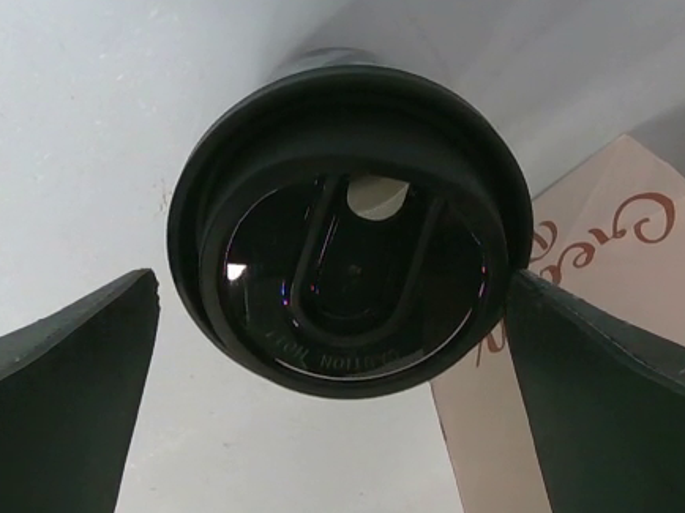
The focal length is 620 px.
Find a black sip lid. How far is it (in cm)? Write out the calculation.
Pixel: (352, 220)
Opposite edges: (191, 156), (504, 303)
Size in pixels = √((504 - 191)² + (303 - 156)²) = 346 px
Real size ≈ 7.9 cm
Distance = focal length × real size / size in pixels = 620 × 7.9 / 346 = 14.2 cm
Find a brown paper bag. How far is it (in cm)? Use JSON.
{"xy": [630, 239], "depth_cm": 19.6}
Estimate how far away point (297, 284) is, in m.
0.138
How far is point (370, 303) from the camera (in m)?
0.143
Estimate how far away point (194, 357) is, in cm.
27.8
